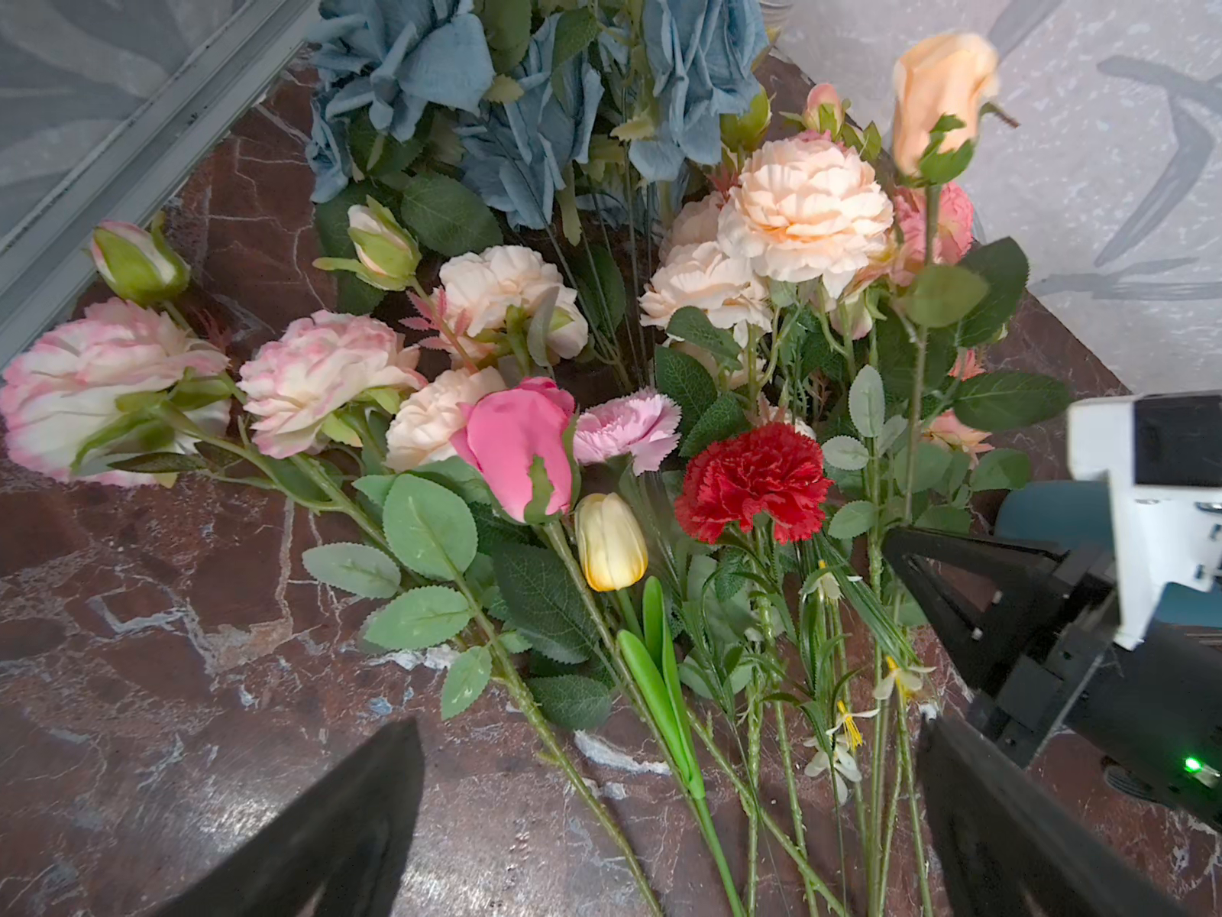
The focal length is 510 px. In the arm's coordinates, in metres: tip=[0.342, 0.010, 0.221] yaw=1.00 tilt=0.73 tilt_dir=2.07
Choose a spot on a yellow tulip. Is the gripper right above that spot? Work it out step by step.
Yellow tulip: pixel (609, 536)
Where the gripper would land: (537, 624)
Error right in the picture ≈ 0.029 m
Error up in the picture ≈ 0.038 m
Picture right, in the arm's axes = (cos(yaw), sin(yaw)) = (cos(1.00), sin(1.00)) = (0.540, 0.841)
Picture up, in the arm's axes = (-sin(yaw), cos(yaw)) = (-0.841, 0.540)
Move = error right × picture right + error up × picture up = 0.029 × (0.540, 0.841) + 0.038 × (-0.841, 0.540) = (-0.016, 0.045) m
Goal = tip + move = (0.342, 0.010) + (-0.016, 0.045) = (0.326, 0.055) m
Distance to move = √((-0.016)² + 0.045²) = 0.048 m
Lined up (within 0.02 m)? 0.048 ≥ 0.02, so no
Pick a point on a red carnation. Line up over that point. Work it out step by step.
Red carnation: pixel (758, 472)
Where the gripper would land: (537, 624)
Error right in the picture ≈ 0.084 m
Error up in the picture ≈ 0.063 m
Picture right, in the arm's axes = (cos(yaw), sin(yaw)) = (cos(1.00), sin(1.00)) = (0.540, 0.841)
Picture up, in the arm's axes = (-sin(yaw), cos(yaw)) = (-0.841, 0.540)
Move = error right × picture right + error up × picture up = 0.084 × (0.540, 0.841) + 0.063 × (-0.841, 0.540) = (-0.008, 0.105) m
Goal = tip + move = (0.342, 0.010) + (-0.008, 0.105) = (0.334, 0.115) m
Distance to move = √((-0.008)² + 0.105²) = 0.105 m
Lined up to begin with (within 0.02 m)? 0.105 ≥ 0.02, so no
